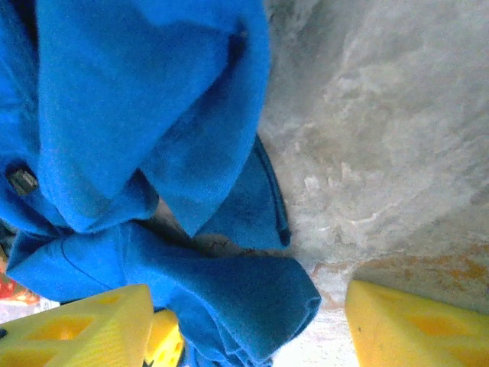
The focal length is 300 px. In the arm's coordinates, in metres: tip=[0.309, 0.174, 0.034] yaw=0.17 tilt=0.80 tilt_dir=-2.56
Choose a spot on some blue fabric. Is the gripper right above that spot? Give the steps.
Blue fabric: pixel (240, 307)
Going straight down, the gripper lands at: (252, 293)
Offset right in the image ≈ -0.001 m
Offset up in the image ≈ -0.003 m
Image right, in the arm's axes = (cos(yaw), sin(yaw)) = (cos(0.17), sin(0.17)) = (0.986, 0.169)
Image up, in the arm's axes = (-sin(yaw), cos(yaw)) = (-0.169, 0.986)
Move = offset right × image right + offset up × image up = -0.001 × (0.986, 0.169) + (-0.003) × (-0.169, 0.986) = (0.000, -0.003) m
Target = tip + move = (0.309, 0.174) + (0.000, -0.003) = (0.309, 0.171) m
Distance to move = √(0.000² + (-0.003)²) = 0.003 m
Lined up (within 0.02 m)? 0.003 < 0.02, so yes
